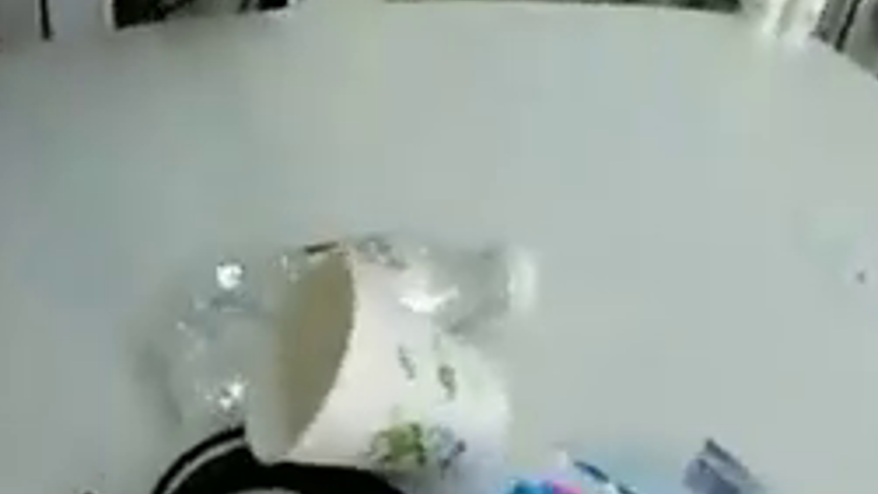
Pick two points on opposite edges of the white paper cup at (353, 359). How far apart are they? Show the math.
Actual size ≈ 8.6 cm
Opposite edges: (270, 352), (500, 373)
Size in pixels = √((500 - 270)² + (373 - 352)²) = 231 px
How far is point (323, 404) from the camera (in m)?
0.23
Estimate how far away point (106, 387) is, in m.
0.31
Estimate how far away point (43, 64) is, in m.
0.54
